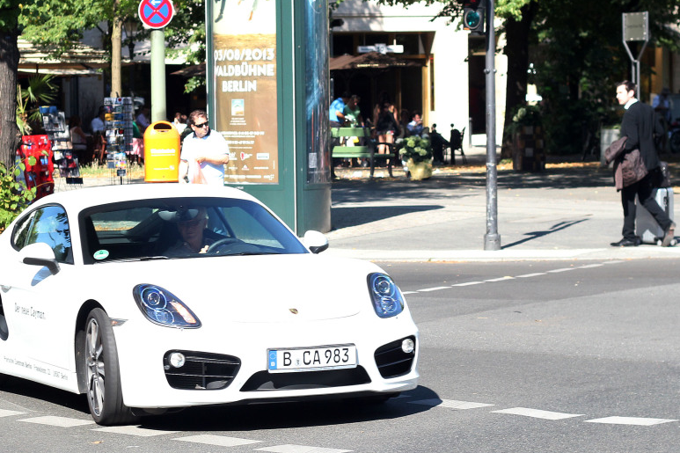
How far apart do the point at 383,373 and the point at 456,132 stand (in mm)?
33157

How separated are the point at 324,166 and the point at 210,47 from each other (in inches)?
92.0

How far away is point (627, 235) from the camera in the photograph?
19.9 metres

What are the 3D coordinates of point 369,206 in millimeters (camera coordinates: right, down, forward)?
(521, -352, 27137)

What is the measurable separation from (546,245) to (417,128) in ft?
60.4

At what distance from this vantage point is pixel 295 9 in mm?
21651

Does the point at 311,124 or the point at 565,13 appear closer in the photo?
the point at 311,124

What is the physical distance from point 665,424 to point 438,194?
21.4 meters

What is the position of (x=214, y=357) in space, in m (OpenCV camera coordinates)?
(-0.68, 0.70, 8.36)

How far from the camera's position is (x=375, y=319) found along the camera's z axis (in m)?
8.75

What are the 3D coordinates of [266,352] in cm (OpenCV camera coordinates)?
(-40, 67, 834)

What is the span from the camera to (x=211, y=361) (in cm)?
837

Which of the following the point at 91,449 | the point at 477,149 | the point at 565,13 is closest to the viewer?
the point at 91,449

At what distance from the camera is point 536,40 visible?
49398mm

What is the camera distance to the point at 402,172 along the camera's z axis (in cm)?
3725

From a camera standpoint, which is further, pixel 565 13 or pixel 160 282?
pixel 565 13

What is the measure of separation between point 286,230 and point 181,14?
33101 millimetres

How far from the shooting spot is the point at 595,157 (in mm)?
44382

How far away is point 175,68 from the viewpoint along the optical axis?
173 ft

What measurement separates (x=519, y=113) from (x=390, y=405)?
91.6 feet

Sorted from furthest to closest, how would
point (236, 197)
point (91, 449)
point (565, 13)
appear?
point (565, 13), point (236, 197), point (91, 449)

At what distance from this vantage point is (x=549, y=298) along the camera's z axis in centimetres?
1500
